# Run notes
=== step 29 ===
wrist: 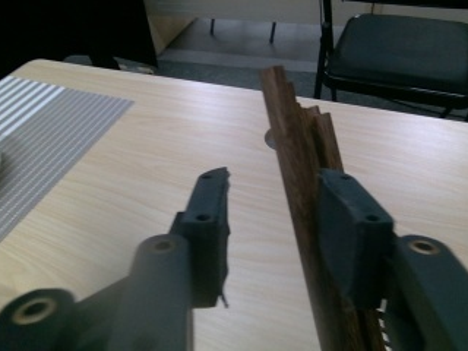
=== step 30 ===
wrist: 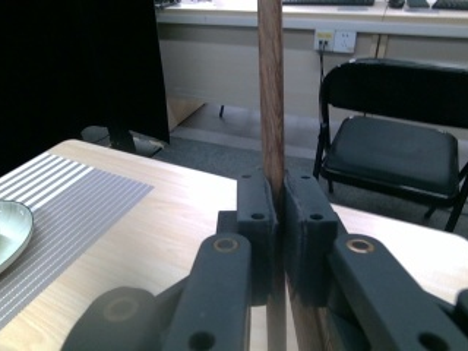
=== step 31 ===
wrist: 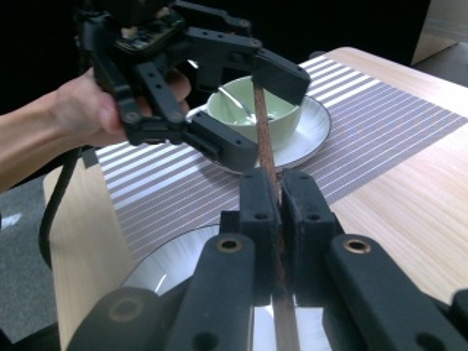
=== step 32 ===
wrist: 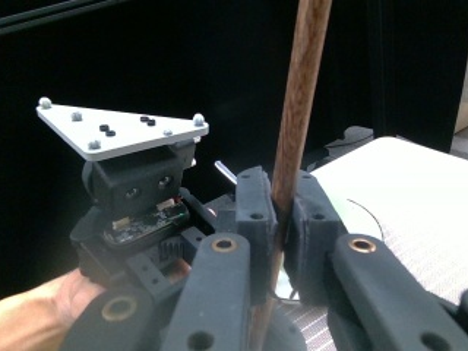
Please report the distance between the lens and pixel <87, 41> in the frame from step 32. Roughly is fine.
The range from the camera to pixel <87, 41> in the frame from step 32 is 40 inches.
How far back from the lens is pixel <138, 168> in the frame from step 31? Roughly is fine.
Relative to the camera, pixel <138, 168> in the frame from step 31 sits at a depth of 18 inches.
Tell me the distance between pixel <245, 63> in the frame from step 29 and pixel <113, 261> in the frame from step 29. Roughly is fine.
The distance from pixel <245, 63> in the frame from step 29 to pixel <113, 261> in the frame from step 29 is 64 inches.
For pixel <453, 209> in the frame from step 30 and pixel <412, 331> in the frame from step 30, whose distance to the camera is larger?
From the camera's viewpoint, the farther of pixel <453, 209> in the frame from step 30 and pixel <412, 331> in the frame from step 30 is pixel <453, 209> in the frame from step 30.
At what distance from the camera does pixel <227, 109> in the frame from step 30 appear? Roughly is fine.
The distance from the camera to pixel <227, 109> in the frame from step 30 is 92 inches.
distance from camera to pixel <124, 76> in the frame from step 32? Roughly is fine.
Seen from the camera, pixel <124, 76> in the frame from step 32 lies at a depth of 44 inches.
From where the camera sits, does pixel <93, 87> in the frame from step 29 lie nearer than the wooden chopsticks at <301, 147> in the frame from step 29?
no
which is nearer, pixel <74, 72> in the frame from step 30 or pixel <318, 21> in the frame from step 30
Of pixel <74, 72> in the frame from step 30 and pixel <318, 21> in the frame from step 30, nearest the camera position is pixel <318, 21> in the frame from step 30.
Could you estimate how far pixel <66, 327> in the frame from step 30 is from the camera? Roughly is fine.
The depth at pixel <66, 327> in the frame from step 30 is 15 inches.
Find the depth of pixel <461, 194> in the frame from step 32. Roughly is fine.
The camera is separated from pixel <461, 194> in the frame from step 32 by 16 inches.
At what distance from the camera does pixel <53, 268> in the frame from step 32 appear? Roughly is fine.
The photo places pixel <53, 268> in the frame from step 32 at a depth of 50 inches.
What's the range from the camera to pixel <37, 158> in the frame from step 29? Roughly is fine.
From the lens, pixel <37, 158> in the frame from step 29 is about 17 inches away.
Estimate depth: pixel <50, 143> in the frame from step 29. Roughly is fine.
From the lens, pixel <50, 143> in the frame from step 29 is about 18 inches away.
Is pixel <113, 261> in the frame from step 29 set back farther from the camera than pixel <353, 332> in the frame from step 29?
yes
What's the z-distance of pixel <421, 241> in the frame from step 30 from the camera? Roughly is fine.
The distance between the lens and pixel <421, 241> in the frame from step 30 is 17 inches.
